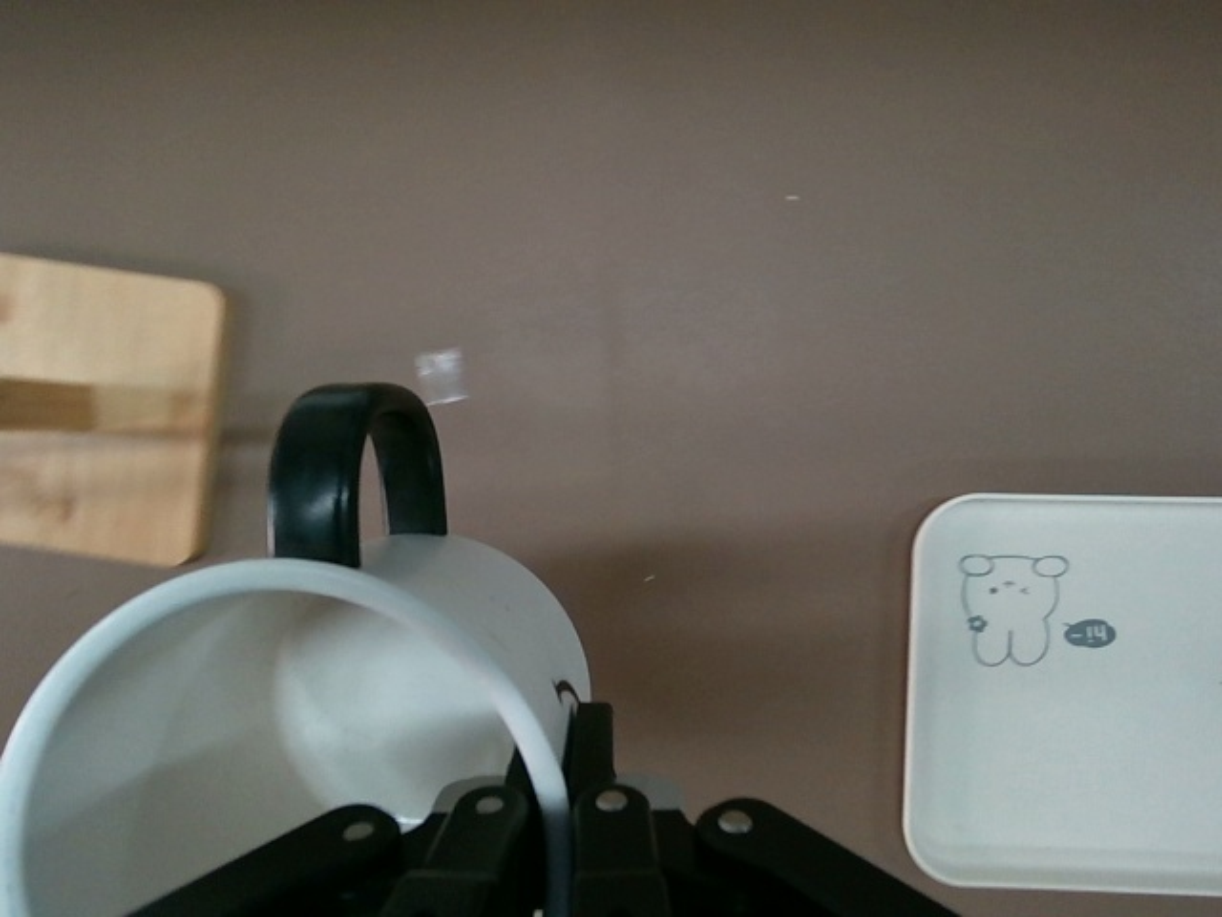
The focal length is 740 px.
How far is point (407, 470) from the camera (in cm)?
17.0
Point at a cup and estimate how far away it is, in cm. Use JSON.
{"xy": [256, 696], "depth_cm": 17.0}
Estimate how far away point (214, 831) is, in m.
0.16
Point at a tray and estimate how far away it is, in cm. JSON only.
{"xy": [1062, 768], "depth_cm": 41.5}
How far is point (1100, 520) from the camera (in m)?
0.41
